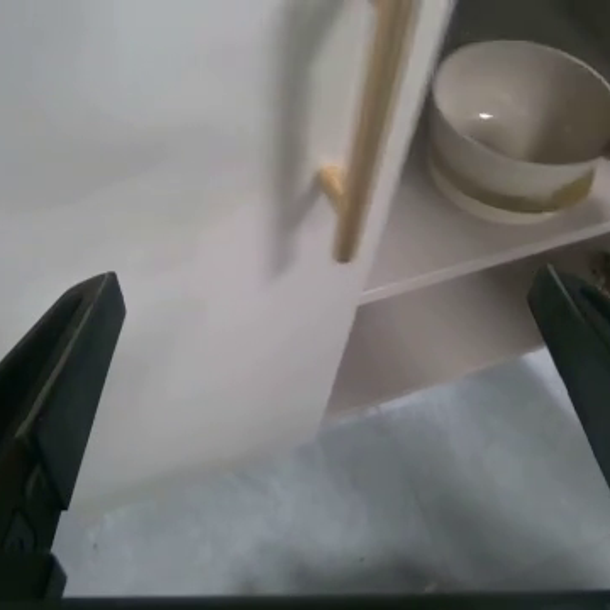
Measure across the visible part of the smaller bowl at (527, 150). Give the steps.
Actual span ≈ 15.3 cm
Edges: (527, 43), (527, 221)
Span in the image = 221 - 43 = 178 px
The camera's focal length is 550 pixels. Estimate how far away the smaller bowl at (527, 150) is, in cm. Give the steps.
Depth = focal length * actual span / span in the image = 550 * 15.3 / 178 = 47.3 cm
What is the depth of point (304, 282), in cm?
31.9
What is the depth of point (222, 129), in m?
0.20
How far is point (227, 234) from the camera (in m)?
0.25
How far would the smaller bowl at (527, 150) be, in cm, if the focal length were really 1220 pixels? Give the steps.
Depth = focal length * actual span / span in the image = 1220 * 15.3 / 178 = 104.9 cm
